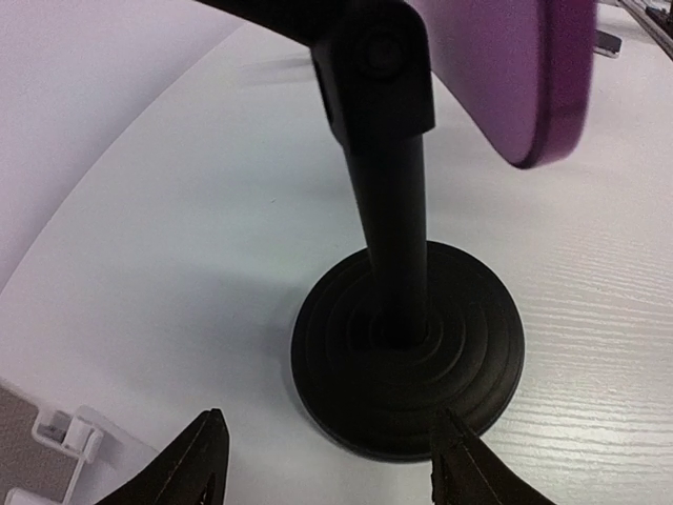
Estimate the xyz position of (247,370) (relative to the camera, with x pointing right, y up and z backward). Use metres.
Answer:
(-0.042, -0.066, -0.179)

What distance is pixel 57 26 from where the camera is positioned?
30.0 cm

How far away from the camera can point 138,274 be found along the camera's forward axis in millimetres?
242

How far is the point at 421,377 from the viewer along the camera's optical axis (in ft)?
0.471

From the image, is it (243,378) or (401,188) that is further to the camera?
(243,378)

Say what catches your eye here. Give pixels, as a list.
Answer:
- phone (515,74)

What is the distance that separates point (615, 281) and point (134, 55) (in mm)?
604

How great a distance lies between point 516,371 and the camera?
136 millimetres

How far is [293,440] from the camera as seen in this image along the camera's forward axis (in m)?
0.152

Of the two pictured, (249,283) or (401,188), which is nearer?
(401,188)

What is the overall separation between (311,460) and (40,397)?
0.216m

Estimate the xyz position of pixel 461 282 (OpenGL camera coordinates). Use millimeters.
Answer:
(66, -18, -167)

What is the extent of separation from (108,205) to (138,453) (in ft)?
0.811

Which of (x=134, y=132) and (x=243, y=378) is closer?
(x=243, y=378)

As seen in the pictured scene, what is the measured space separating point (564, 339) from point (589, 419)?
4.3 cm

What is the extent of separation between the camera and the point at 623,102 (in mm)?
236

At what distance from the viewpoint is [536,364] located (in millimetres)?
144

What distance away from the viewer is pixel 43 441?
0.111 meters
